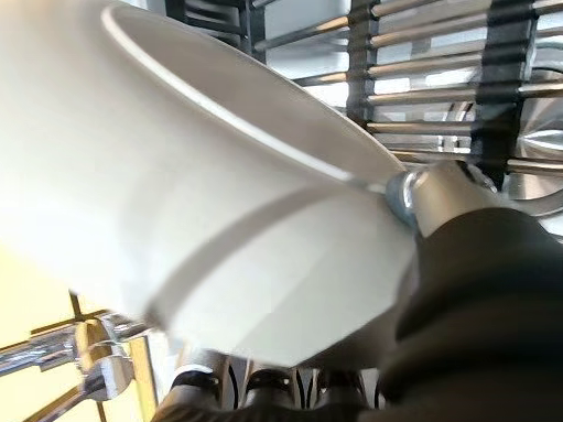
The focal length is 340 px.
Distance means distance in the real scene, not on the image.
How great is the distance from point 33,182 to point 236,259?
0.04 m

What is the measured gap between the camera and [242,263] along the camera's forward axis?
7.2 cm

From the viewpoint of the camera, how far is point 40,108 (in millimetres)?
73

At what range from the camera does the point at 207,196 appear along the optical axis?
73mm

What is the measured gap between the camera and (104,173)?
0.231ft

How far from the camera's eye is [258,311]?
72 mm

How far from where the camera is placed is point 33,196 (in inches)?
2.74

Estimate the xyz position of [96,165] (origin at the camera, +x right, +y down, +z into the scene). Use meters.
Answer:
(-0.037, -0.009, 0.071)

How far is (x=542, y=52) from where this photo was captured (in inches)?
5.75

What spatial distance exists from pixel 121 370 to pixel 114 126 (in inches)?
10.99

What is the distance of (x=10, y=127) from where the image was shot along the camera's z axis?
0.234ft

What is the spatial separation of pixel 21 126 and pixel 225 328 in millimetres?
58

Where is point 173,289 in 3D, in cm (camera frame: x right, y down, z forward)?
(-2.3, 1.7, 7.1)

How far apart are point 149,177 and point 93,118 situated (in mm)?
17
